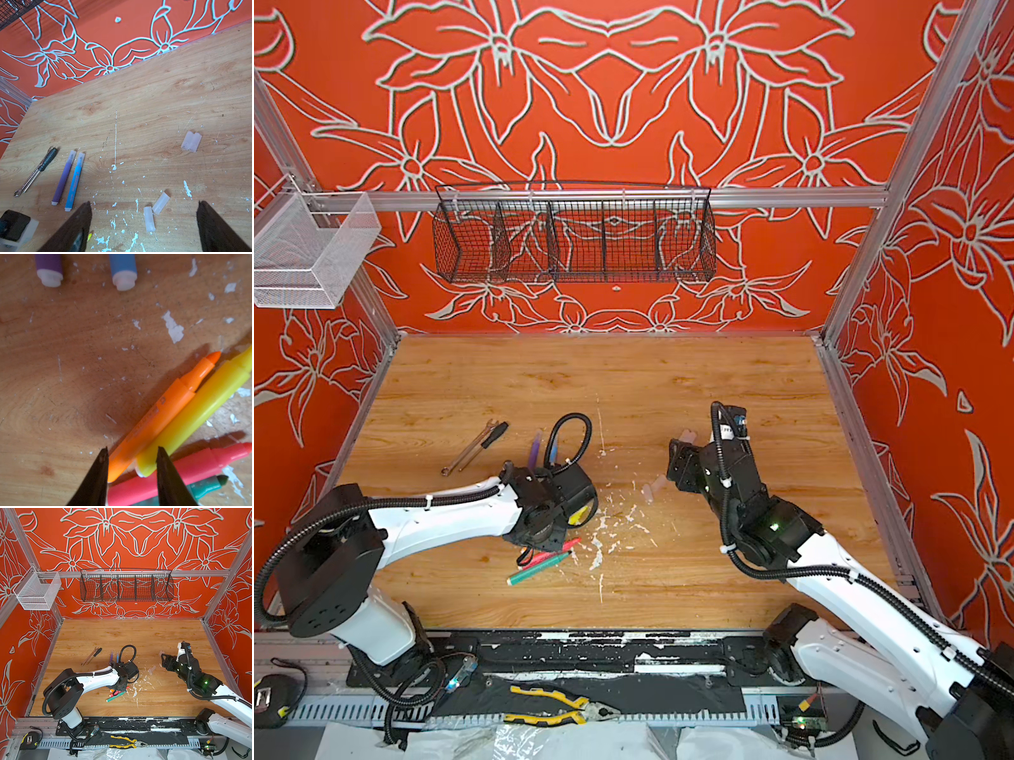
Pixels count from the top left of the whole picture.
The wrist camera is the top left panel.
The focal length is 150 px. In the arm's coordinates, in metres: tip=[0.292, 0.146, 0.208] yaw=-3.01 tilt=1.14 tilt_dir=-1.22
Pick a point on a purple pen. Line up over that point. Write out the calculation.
Purple pen: pixel (63, 180)
Where the gripper would land: (193, 225)
Offset right in the image ≈ -0.314 m
Offset up in the image ≈ 0.105 m
Image right, in the arm's axes = (cos(yaw), sin(yaw)) = (cos(-3.01), sin(-3.01)) = (-0.991, -0.131)
Image up, in the arm's axes = (-sin(yaw), cos(yaw)) = (0.131, -0.991)
Move = offset right × image right + offset up × image up = -0.314 × (-0.991, -0.131) + 0.105 × (0.131, -0.991) = (0.325, -0.063) m
Goal = tip + move = (0.292, 0.146) + (0.325, -0.063) = (0.617, 0.083) m
Distance to move = √(0.325² + (-0.063)²) = 0.331 m
Lined up before the move (within 0.02 m)? 0.331 ≥ 0.02, so no
